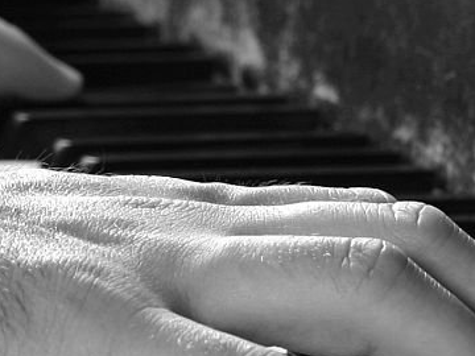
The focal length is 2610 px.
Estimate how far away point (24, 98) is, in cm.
73.0
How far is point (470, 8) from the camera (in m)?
0.620
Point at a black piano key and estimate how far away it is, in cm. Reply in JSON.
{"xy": [147, 120], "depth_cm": 68.4}
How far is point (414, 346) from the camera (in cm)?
44.7
